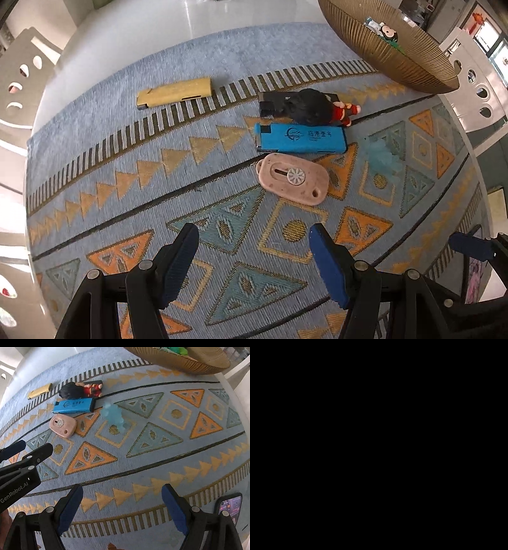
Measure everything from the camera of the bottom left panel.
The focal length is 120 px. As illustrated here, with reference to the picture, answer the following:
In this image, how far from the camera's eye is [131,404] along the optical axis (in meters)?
0.172

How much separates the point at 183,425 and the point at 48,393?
0.905 ft

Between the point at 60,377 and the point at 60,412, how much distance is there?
4.58 inches

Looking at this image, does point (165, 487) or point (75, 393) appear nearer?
point (165, 487)

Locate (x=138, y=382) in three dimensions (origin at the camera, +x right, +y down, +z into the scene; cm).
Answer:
(2.4, -11.7, 18.0)

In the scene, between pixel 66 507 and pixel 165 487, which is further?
pixel 165 487

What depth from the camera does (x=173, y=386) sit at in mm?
175

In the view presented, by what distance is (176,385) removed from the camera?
0.576 ft

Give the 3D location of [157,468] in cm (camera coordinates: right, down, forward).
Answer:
(4.4, 2.7, 15.2)

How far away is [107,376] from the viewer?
0.616 feet

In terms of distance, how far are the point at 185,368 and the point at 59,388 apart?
0.780 ft

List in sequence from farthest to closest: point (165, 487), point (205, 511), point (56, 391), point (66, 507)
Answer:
point (56, 391)
point (205, 511)
point (165, 487)
point (66, 507)

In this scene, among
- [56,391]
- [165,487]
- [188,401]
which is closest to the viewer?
[165,487]

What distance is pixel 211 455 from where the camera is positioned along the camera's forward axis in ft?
0.487

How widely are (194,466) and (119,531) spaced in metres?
0.146

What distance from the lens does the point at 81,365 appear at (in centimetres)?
20.3

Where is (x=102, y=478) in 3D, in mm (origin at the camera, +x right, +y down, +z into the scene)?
(-32, 42, 156)

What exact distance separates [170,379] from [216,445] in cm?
14.3

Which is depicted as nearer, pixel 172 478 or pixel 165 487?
pixel 165 487

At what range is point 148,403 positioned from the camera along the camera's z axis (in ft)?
0.561

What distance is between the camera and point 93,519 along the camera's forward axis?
144 millimetres

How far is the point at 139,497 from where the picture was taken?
0.146 metres

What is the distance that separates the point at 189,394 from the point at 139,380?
9.4 centimetres
